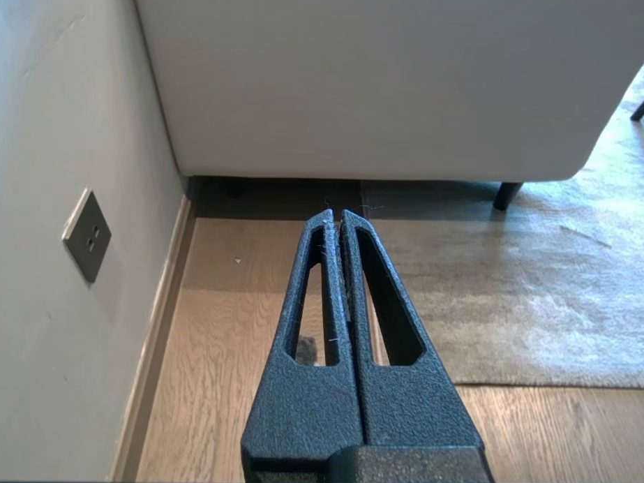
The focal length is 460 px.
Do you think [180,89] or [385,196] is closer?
[180,89]

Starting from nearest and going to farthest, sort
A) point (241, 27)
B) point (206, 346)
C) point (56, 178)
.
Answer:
point (56, 178) → point (241, 27) → point (206, 346)

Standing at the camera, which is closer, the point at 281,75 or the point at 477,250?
the point at 281,75

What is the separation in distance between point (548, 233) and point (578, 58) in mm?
426

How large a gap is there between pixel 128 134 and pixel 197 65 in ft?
0.597

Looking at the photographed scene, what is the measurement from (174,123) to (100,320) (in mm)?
420

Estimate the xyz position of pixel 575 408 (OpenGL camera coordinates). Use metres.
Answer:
(0.440, -0.292, -0.815)

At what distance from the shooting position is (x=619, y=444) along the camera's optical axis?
0.779m

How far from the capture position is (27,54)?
0.419 metres

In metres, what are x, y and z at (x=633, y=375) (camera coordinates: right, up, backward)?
(0.566, -0.244, -0.857)

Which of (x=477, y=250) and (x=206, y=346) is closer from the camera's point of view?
(x=206, y=346)

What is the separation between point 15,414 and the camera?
40.7 cm

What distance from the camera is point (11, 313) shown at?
398mm

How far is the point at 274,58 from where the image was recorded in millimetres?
765

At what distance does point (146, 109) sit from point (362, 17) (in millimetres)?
380

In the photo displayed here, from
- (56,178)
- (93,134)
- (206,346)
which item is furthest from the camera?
(206,346)

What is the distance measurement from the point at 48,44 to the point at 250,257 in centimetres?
60.3

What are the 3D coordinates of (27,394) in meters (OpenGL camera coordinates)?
(-0.286, -0.149, -0.425)

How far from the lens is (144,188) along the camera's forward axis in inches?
29.54

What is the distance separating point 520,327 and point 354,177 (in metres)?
0.441

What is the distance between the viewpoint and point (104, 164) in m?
0.590

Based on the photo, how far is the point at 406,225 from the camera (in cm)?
107.5

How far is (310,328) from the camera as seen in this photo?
87.1cm
